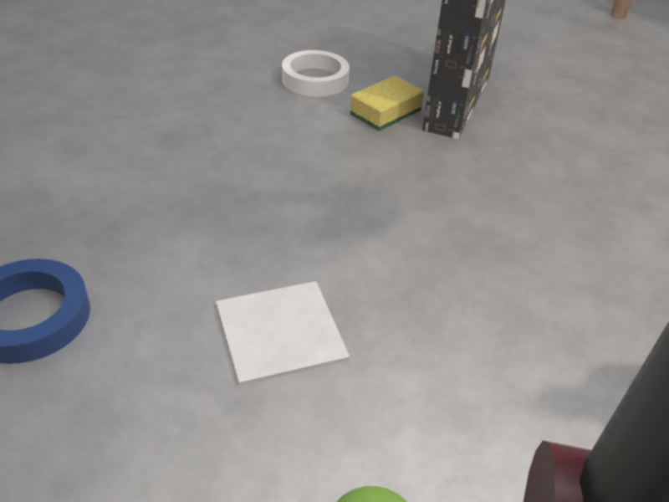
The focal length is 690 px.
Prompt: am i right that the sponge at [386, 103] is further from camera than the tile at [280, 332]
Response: Yep.

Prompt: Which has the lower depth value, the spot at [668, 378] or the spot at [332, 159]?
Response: spot at [668, 378]

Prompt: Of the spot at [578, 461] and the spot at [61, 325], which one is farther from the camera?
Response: spot at [61, 325]

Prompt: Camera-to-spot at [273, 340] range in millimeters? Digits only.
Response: 643

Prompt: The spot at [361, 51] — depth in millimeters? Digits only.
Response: 1116

